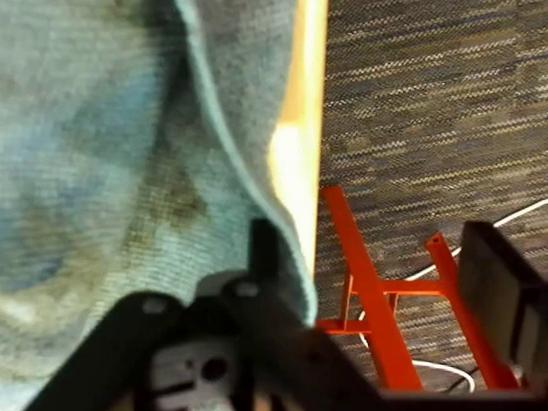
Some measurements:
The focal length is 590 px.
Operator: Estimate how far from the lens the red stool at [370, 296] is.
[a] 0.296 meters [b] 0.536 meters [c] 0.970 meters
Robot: c
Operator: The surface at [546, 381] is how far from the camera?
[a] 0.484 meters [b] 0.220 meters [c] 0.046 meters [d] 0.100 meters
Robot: d
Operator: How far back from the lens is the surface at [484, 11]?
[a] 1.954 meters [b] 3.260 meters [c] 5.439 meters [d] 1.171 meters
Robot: d
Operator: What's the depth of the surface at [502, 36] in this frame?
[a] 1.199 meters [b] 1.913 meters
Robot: a
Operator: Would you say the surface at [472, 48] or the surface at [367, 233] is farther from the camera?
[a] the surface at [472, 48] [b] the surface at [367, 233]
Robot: b
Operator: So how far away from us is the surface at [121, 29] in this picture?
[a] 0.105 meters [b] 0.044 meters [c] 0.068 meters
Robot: a
